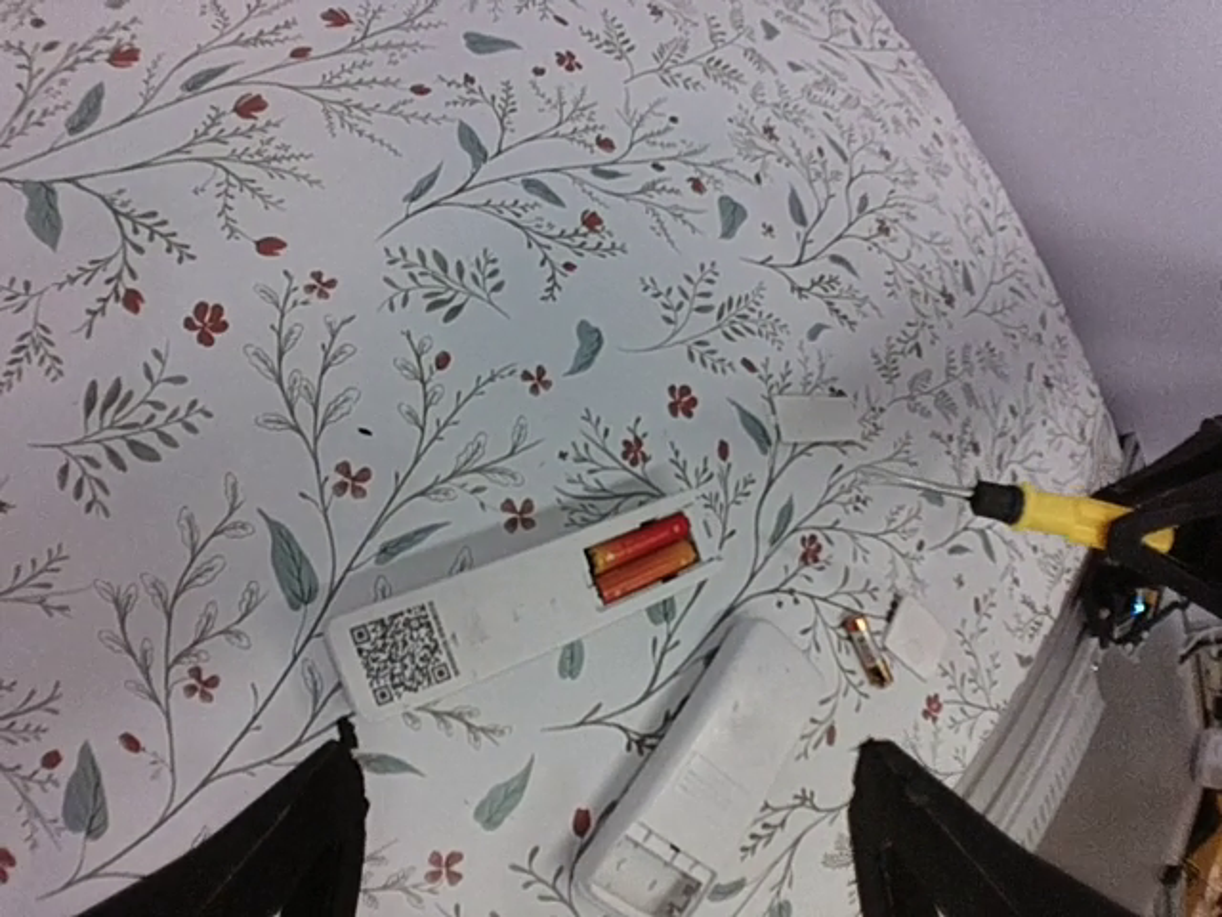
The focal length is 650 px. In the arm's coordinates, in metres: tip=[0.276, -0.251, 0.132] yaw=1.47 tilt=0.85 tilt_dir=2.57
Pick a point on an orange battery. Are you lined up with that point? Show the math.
Orange battery: at (608, 554)
Where the gripper would land if it went straight down: (429, 700)
Error right in the picture ≈ 0.057 m
Error up in the picture ≈ 0.053 m
Picture right, in the arm's axes = (cos(yaw), sin(yaw)) = (cos(1.47), sin(1.47)) = (0.101, 0.995)
Picture up, in the arm's axes = (-sin(yaw), cos(yaw)) = (-0.995, 0.101)
Move = error right * picture right + error up * picture up = 0.057 * (0.101, 0.995) + 0.053 * (-0.995, 0.101) = (-0.047, 0.062) m
New position = tip + move = (0.276, -0.251) + (-0.047, 0.062) = (0.229, -0.189) m
Distance to move = sqrt((-0.047)^2 + 0.062^2) = 0.078 m
Lined up (within 0.02 m)? 0.078 >= 0.02, so no
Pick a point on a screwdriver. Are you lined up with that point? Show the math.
Screwdriver: at (1083, 520)
Where the gripper would land if it went straight down: (429, 700)
Error right in the picture ≈ 0.203 m
Error up in the picture ≈ 0.055 m
Picture right, in the arm's axes = (cos(yaw), sin(yaw)) = (cos(1.47), sin(1.47)) = (0.101, 0.995)
Picture up, in the arm's axes = (-sin(yaw), cos(yaw)) = (-0.995, 0.101)
Move = error right * picture right + error up * picture up = 0.203 * (0.101, 0.995) + 0.055 * (-0.995, 0.101) = (-0.034, 0.208) m
New position = tip + move = (0.276, -0.251) + (-0.034, 0.208) = (0.242, -0.043) m
Distance to move = sqrt((-0.034)^2 + 0.208^2) = 0.211 m
Lined up (within 0.02 m)? 0.211 >= 0.02, so no
